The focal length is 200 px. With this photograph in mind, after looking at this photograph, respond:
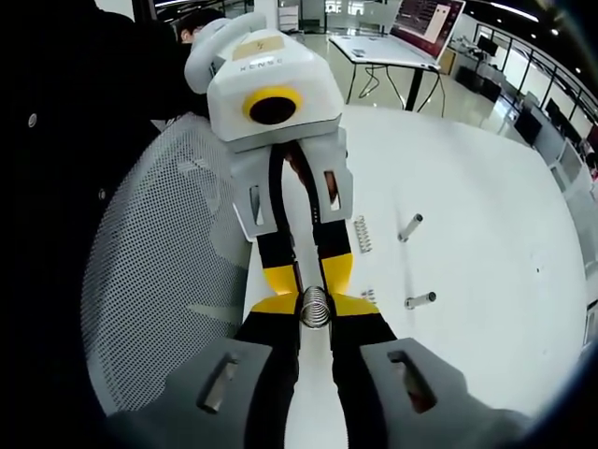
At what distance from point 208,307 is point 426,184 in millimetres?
425

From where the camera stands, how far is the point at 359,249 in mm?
269

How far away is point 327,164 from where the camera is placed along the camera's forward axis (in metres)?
0.12

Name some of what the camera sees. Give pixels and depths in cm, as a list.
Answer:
- spare spring (362, 234): 28.3 cm

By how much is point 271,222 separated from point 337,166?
0.186ft

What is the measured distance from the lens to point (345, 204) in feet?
0.42

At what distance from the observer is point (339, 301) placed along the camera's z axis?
0.10m

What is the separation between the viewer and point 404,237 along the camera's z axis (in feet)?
0.87

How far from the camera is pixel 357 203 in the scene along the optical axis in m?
0.32

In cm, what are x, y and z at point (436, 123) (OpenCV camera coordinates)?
(39.0, -28.0, 44.9)

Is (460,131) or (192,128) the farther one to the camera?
(460,131)

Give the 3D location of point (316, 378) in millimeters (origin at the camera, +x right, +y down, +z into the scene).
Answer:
(12, 184, 173)

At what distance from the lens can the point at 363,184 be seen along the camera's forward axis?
338mm

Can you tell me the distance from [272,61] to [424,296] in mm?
247

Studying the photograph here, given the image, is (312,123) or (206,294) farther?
(206,294)

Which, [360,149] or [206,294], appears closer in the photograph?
[206,294]

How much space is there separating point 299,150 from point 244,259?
21.9 centimetres

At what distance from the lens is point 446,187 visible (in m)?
0.34
